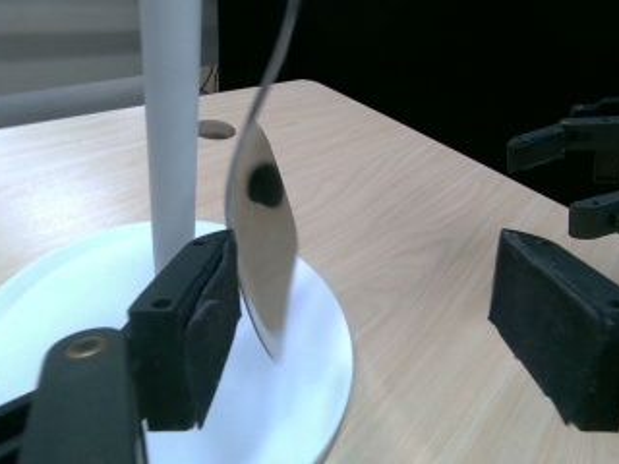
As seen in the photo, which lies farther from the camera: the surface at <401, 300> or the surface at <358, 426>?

The surface at <401, 300>

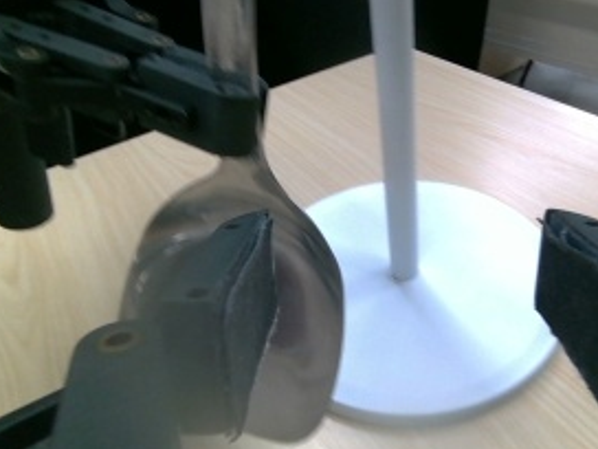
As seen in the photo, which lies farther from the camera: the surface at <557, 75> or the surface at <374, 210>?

The surface at <557, 75>

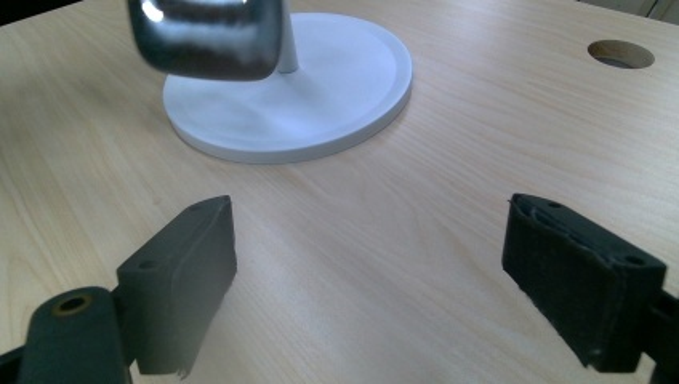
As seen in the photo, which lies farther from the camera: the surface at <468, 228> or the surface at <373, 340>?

The surface at <468, 228>

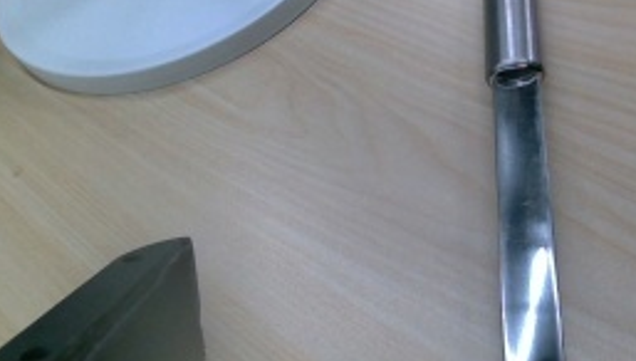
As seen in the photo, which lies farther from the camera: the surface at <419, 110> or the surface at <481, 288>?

The surface at <419, 110>

